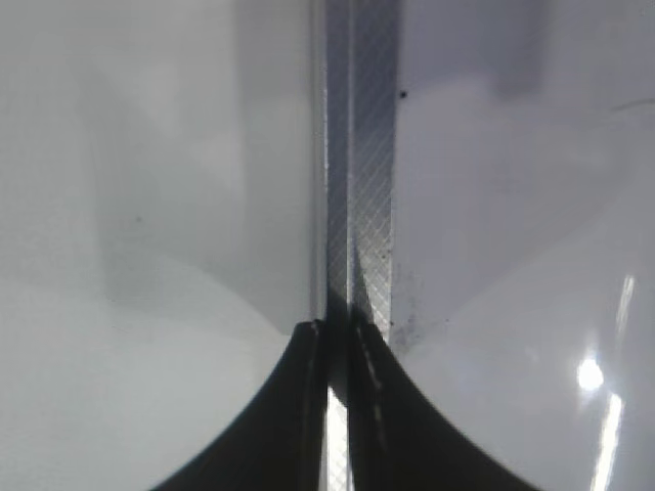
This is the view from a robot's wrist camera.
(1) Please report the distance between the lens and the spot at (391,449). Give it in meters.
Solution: Close to 0.070 meters.
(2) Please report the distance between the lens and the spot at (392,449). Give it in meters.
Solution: Close to 0.070 meters.
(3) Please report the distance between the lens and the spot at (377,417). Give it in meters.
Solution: Close to 0.079 meters.
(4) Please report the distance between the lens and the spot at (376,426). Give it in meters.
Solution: Close to 0.077 meters.
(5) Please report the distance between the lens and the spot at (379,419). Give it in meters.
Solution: Close to 0.078 meters.
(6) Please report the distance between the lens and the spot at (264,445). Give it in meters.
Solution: Close to 0.070 meters.
